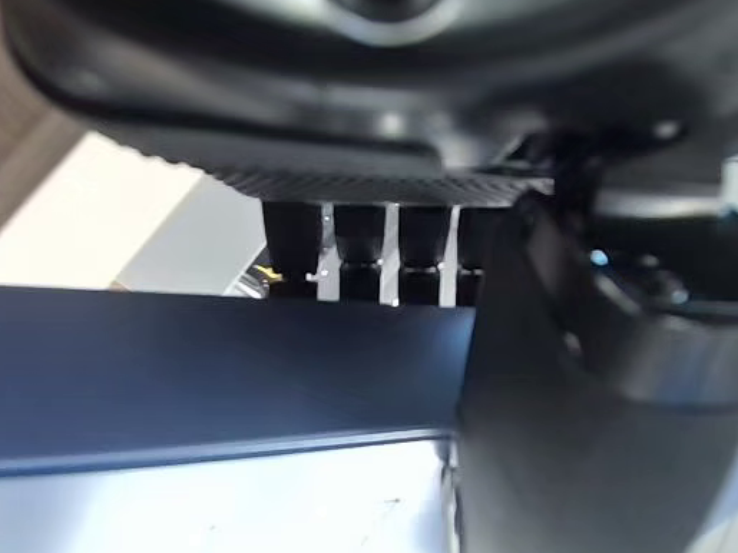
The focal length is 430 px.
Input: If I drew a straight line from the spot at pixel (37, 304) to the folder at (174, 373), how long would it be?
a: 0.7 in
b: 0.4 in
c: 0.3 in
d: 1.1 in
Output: d: 1.1 in
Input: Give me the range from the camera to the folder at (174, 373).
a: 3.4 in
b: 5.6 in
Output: a: 3.4 in
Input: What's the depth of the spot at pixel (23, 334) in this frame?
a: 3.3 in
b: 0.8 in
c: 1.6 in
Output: a: 3.3 in
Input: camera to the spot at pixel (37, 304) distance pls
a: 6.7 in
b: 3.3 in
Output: b: 3.3 in
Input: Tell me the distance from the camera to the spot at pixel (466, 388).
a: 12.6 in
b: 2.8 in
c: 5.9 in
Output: b: 2.8 in
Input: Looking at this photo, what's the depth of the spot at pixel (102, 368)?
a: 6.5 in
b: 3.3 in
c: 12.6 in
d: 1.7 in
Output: b: 3.3 in
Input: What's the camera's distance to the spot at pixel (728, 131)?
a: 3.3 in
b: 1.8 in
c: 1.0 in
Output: b: 1.8 in
